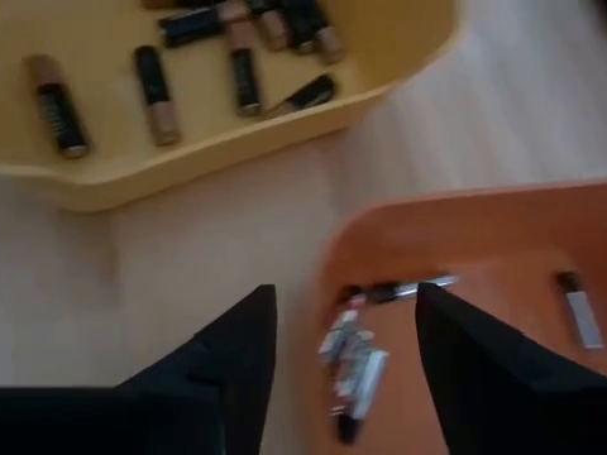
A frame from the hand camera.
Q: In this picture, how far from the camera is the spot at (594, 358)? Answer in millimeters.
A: 225 mm
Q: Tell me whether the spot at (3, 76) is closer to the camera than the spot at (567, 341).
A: Yes
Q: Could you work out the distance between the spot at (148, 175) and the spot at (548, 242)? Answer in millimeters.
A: 209 mm
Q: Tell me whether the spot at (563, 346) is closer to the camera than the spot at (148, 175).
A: No
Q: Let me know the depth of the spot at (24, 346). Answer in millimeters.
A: 162 mm
